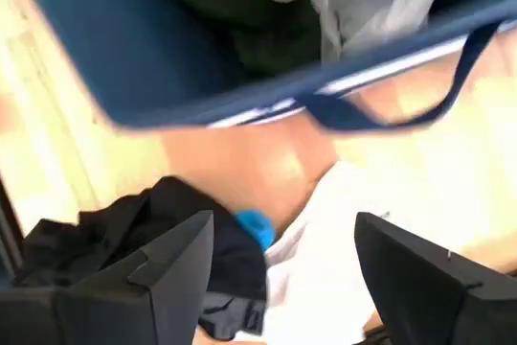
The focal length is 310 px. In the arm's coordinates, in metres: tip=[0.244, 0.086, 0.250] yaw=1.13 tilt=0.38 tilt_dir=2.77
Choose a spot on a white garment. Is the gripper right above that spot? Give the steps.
White garment: at (322, 254)
Going straight down, the gripper lands at: (275, 192)
Offset right in the image ≈ 0.055 m
Offset up in the image ≈ -0.071 m
Image right, in the arm's axes = (cos(yaw), sin(yaw)) = (cos(1.13), sin(1.13)) = (0.427, 0.904)
Image up, in the arm's axes = (-sin(yaw), cos(yaw)) = (-0.904, 0.427)
Move = offset right × image right + offset up × image up = 0.055 × (0.427, 0.904) + (-0.071) × (-0.904, 0.427) = (0.088, 0.019) m
Target = tip + move = (0.244, 0.086) + (0.088, 0.019) = (0.332, 0.105) m
Distance to move = √(0.088² + 0.019²) = 0.090 m
Lined up (within 0.02 m)? 0.090 ≥ 0.02, so no
